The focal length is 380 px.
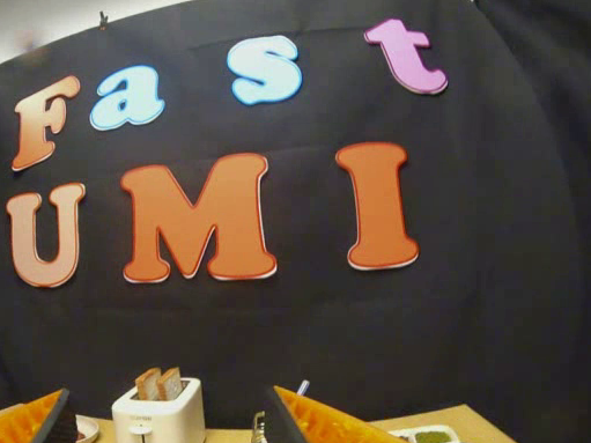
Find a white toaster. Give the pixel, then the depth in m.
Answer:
(159, 427), 0.457 m

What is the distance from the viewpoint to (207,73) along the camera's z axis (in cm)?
90.5

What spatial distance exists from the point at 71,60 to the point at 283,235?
38.63 inches

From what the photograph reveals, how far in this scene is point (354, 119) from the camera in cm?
83.8

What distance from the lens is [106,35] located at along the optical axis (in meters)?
1.02

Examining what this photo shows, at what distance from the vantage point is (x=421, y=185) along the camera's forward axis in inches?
31.27

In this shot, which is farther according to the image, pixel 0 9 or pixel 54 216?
pixel 0 9

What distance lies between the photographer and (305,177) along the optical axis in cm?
80.9

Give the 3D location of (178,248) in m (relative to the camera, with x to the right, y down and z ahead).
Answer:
(-0.247, 0.065, 0.777)

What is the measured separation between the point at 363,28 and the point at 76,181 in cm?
91.3

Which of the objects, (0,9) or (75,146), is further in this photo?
(0,9)

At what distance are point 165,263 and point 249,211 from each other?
221 mm

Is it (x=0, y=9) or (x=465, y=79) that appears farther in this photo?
(x=0, y=9)

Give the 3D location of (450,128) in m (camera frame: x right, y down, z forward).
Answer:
(0.381, -0.242, 0.821)

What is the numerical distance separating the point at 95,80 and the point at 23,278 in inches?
27.84

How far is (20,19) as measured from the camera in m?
1.66

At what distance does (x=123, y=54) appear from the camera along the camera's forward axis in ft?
3.19

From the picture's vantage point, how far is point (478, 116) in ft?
2.71
